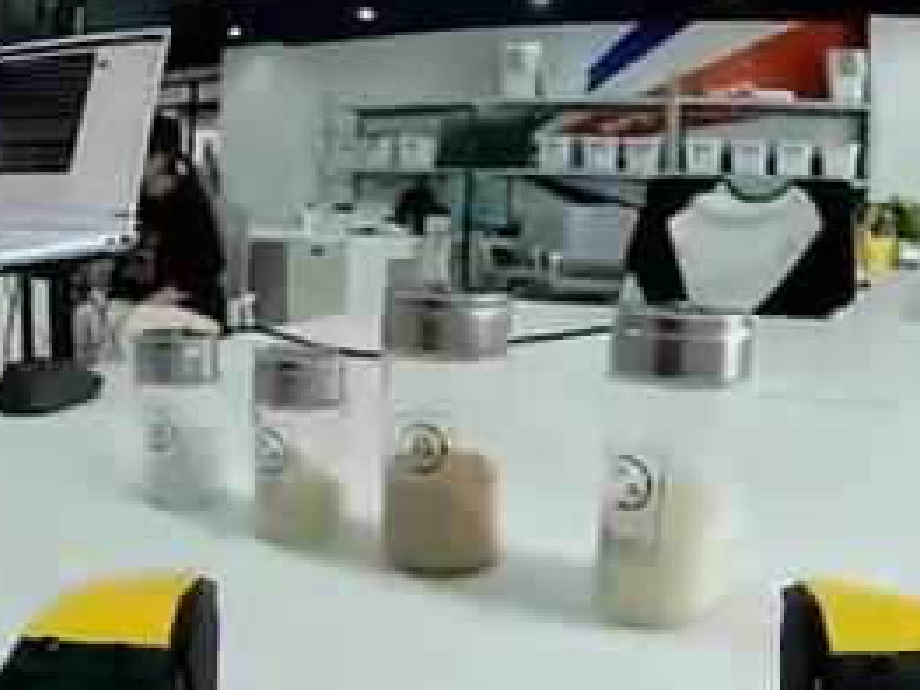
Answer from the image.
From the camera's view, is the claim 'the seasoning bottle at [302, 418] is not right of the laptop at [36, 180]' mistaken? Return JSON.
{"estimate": "yes"}

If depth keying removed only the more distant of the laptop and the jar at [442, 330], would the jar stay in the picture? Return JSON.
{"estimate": "yes"}

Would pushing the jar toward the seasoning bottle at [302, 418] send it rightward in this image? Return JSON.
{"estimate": "no"}

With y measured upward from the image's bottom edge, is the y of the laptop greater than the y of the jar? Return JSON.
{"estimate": "yes"}

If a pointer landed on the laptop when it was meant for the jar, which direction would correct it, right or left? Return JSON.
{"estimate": "right"}

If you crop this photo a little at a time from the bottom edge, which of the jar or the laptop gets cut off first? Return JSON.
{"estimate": "the jar"}

